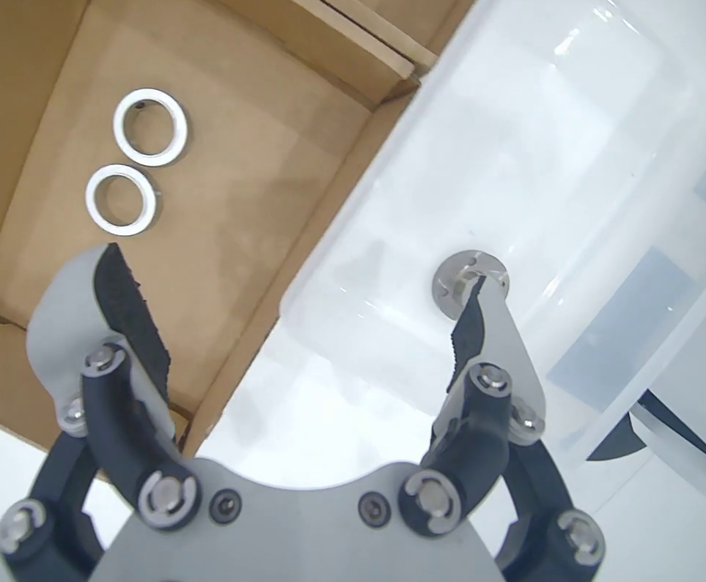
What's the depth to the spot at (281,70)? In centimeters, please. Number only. 21.7
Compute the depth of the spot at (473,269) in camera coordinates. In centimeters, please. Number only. 26.2
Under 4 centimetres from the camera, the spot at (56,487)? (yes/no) No.
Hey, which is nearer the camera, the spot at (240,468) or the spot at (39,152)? spot at (39,152)
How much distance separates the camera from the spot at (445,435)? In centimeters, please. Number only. 8.5
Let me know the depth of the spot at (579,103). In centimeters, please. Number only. 25.3
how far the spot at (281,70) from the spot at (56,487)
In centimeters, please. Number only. 24.3
